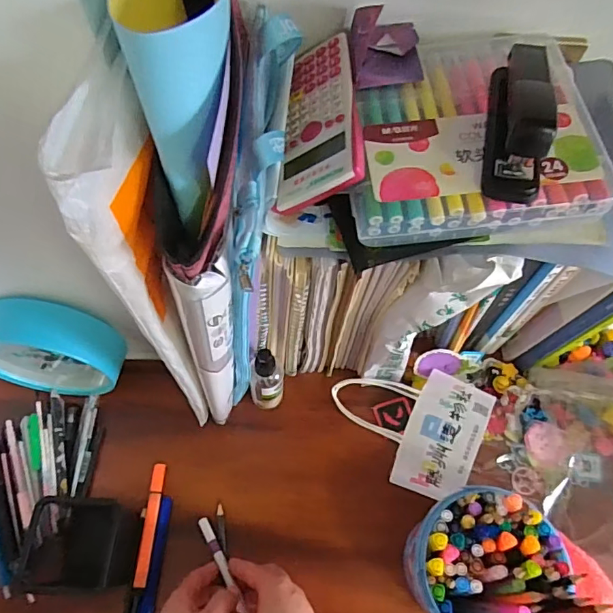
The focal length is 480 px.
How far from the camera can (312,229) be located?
39.4cm

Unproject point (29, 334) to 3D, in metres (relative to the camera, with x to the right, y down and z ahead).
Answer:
(-0.291, 0.030, 0.507)

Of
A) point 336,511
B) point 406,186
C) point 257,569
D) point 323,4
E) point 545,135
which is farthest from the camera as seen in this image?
point 336,511

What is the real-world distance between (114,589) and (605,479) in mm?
567

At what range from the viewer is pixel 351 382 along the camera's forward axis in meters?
0.596

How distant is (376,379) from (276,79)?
35.9 centimetres

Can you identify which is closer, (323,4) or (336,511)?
(323,4)

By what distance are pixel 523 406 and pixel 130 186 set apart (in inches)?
20.25

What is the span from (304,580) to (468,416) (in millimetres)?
254

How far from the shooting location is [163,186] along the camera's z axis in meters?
0.278

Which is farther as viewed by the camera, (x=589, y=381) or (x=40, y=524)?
(x=589, y=381)

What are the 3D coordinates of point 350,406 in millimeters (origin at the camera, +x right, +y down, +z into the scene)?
(54, 125, 598)

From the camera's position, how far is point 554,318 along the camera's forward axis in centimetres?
53.7

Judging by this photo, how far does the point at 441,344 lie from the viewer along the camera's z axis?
0.609 m

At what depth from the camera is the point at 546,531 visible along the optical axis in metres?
0.427

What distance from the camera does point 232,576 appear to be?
48.8cm

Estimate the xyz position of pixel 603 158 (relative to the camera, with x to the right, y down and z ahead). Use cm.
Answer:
(21.6, -10.8, 35.2)

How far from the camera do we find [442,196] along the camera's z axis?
0.352 meters

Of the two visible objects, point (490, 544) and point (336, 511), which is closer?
point (490, 544)

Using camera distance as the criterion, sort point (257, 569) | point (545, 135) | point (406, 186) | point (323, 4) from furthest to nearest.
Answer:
point (257, 569)
point (323, 4)
point (406, 186)
point (545, 135)

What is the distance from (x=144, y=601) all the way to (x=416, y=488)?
0.311 meters

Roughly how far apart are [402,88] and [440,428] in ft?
1.153

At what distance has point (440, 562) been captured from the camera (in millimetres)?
409
